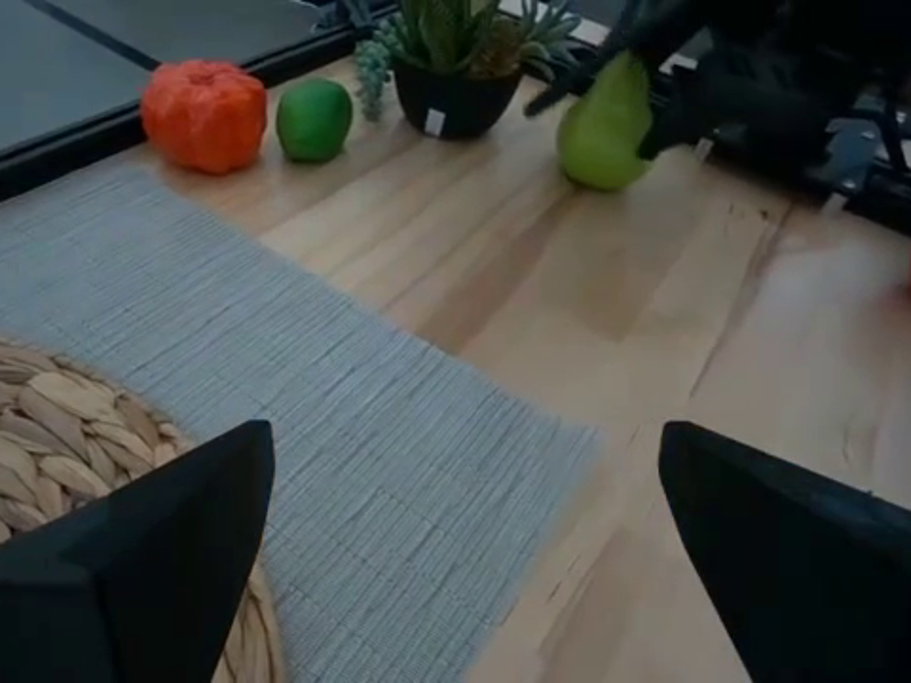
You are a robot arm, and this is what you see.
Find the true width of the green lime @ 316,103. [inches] 2.0
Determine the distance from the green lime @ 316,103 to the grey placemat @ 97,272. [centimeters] 17.8
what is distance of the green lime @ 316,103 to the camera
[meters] 0.410
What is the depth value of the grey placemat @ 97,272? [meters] 0.337
